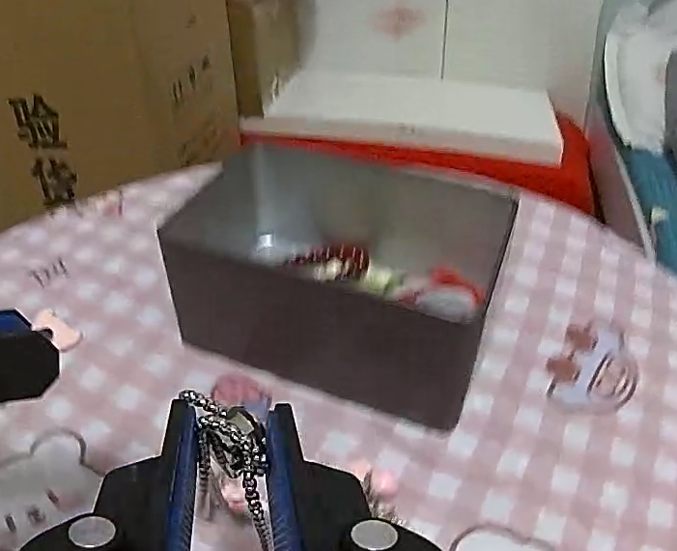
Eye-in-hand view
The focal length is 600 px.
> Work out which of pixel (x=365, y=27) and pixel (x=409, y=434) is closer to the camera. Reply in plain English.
Pixel (x=409, y=434).
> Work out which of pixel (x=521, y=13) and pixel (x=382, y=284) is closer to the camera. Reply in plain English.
Pixel (x=382, y=284).
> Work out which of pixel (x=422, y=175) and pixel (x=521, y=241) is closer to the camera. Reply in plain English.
Pixel (x=422, y=175).
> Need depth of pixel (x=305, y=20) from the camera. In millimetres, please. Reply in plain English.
About 1379 millimeters.
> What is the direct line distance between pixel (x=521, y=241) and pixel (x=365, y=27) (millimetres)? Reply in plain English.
The distance is about 1164 millimeters.
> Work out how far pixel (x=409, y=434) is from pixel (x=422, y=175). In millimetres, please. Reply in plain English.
It comes to 121 millimeters.
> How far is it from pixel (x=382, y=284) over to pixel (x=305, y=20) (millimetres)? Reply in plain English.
1244 millimeters or so.
